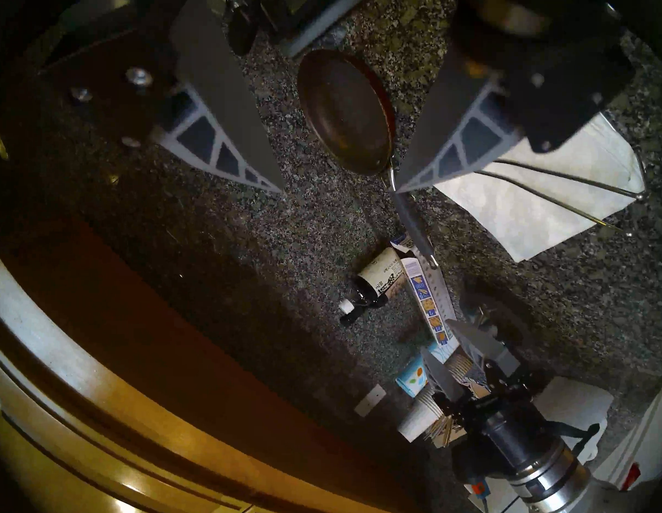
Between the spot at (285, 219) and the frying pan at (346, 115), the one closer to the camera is the frying pan at (346, 115).
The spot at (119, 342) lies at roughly 11.0 inches from the camera.
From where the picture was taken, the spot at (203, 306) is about 20.7 inches away.
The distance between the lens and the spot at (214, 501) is 11.1 inches.
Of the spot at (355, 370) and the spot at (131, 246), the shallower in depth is the spot at (131, 246).
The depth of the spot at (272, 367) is 24.7 inches.
